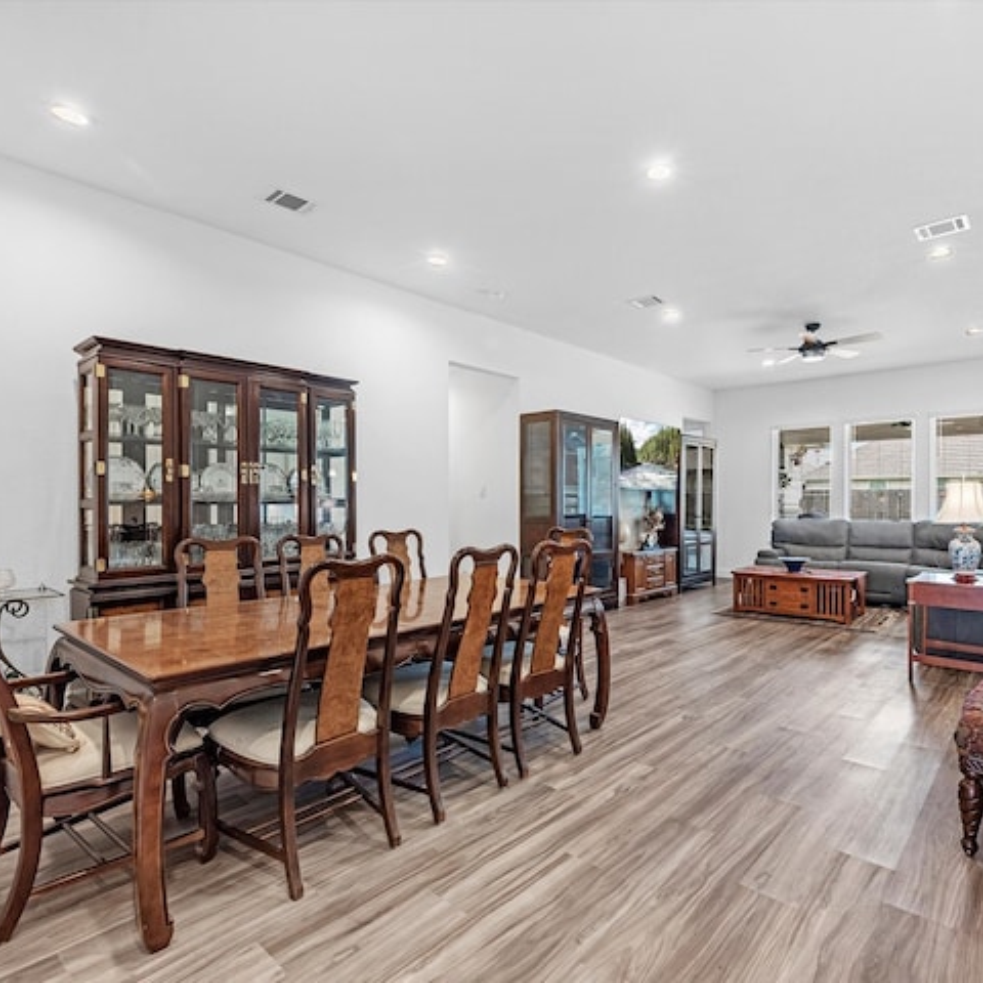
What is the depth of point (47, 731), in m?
1.941
